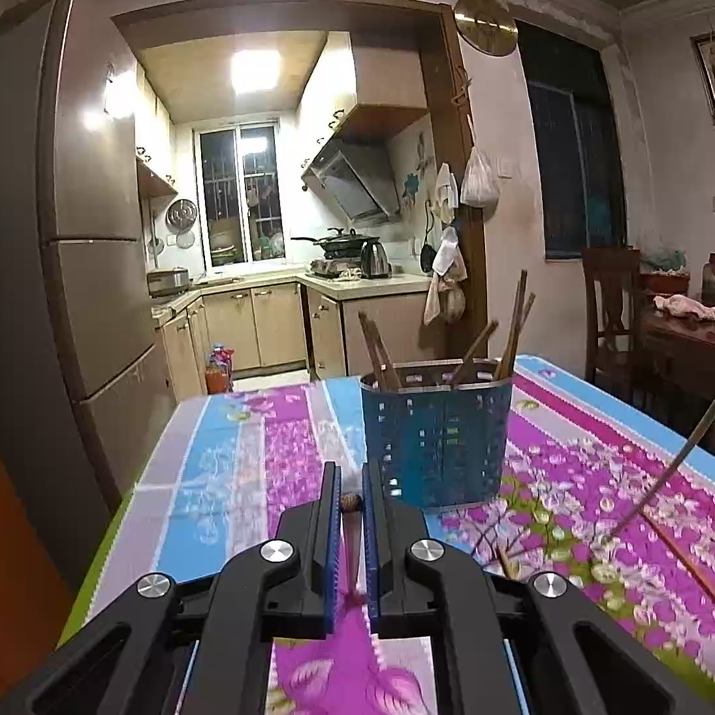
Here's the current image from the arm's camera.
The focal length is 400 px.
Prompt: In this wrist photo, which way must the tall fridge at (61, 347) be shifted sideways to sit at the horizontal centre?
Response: right

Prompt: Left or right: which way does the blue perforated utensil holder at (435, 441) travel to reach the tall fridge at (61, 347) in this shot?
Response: left

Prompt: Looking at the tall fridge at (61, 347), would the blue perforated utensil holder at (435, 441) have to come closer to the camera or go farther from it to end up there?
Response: farther

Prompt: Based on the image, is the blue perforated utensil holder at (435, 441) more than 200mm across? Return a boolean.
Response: false

